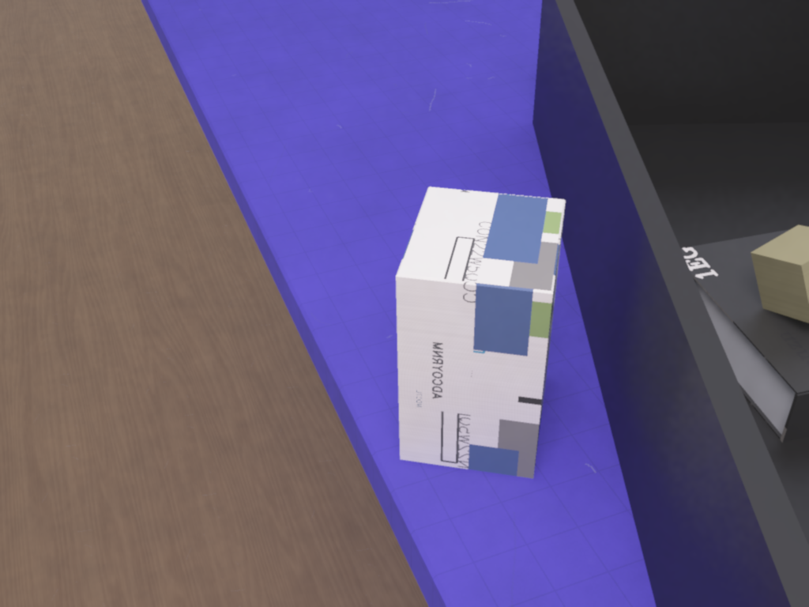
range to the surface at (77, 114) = 2682 millimeters
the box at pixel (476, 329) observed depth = 398 millimeters
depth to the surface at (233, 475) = 1579 millimeters
